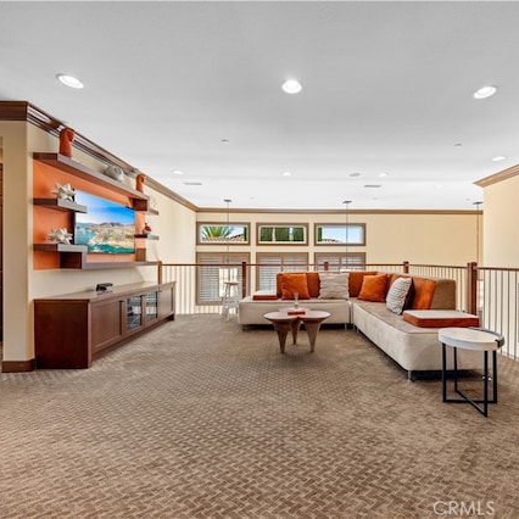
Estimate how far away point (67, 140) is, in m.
3.574
